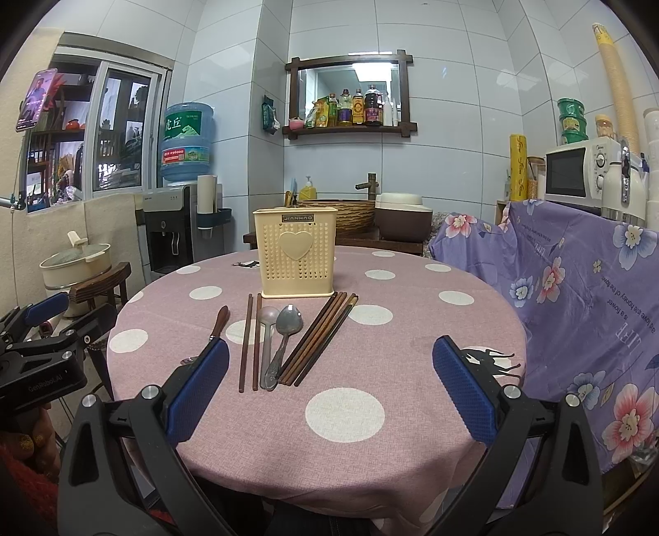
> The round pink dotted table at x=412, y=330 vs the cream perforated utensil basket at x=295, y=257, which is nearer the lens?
The round pink dotted table
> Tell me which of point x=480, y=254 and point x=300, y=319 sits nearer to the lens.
Point x=300, y=319
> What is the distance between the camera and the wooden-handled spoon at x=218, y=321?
34.3 cm
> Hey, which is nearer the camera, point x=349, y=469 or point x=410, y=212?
Point x=349, y=469
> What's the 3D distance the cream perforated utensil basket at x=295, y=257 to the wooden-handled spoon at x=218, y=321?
16.8 cm
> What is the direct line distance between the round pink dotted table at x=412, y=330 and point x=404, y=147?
122.3 cm
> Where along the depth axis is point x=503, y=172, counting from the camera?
113.5 cm
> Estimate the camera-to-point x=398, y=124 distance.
118.0 cm
